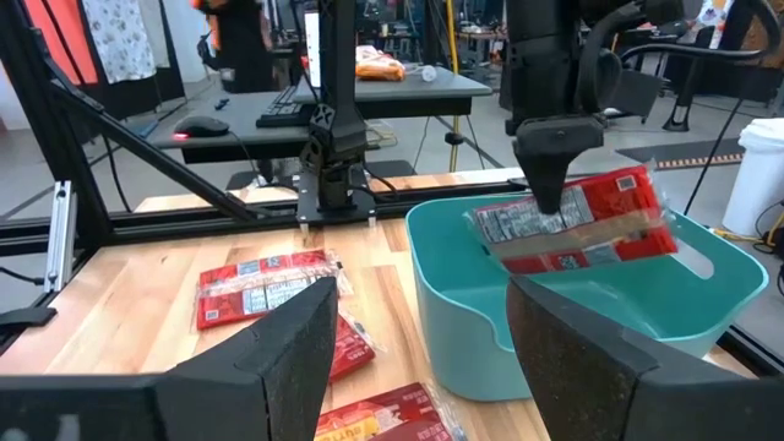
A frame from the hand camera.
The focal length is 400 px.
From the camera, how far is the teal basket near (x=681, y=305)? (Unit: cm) 38.1cm
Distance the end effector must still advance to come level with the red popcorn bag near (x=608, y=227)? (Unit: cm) 21.4cm
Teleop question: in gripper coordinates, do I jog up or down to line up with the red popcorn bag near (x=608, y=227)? Down
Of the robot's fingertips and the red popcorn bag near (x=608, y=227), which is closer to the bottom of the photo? The robot's fingertips
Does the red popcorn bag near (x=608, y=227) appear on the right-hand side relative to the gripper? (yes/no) Yes
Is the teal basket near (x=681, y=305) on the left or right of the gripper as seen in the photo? Right
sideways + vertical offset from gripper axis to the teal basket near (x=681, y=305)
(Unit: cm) Right 27.4cm, then down 15.4cm
